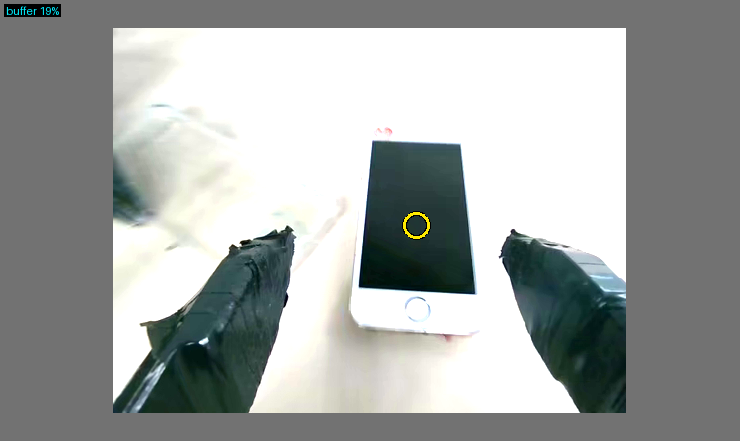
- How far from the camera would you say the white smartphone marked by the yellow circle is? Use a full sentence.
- From the lens, the white smartphone marked by the yellow circle is about 14.7 centimeters away.
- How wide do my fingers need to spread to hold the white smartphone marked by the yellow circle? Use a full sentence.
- Width-wise, the white smartphone marked by the yellow circle comes in at 5.4 centimeters.
